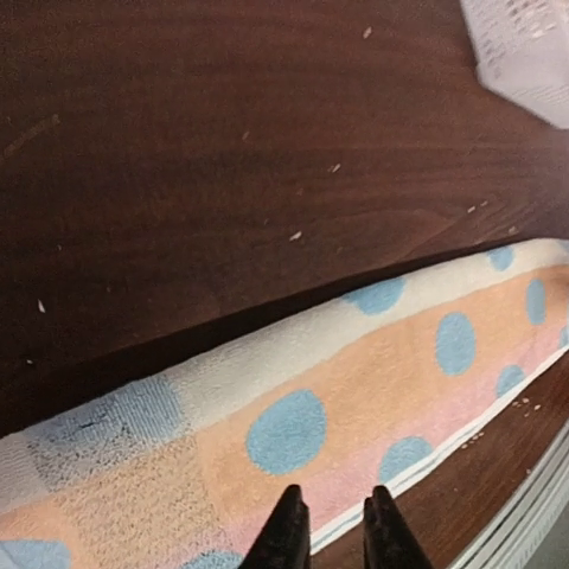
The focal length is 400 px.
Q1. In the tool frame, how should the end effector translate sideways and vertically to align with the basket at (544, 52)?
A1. 16.1 centimeters right; 16.0 centimeters up

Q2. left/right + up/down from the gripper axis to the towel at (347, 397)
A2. 0.6 centimeters right; 4.7 centimeters down

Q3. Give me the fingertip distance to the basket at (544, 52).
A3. 32.7 centimeters

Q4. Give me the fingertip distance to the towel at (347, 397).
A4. 11.3 centimeters

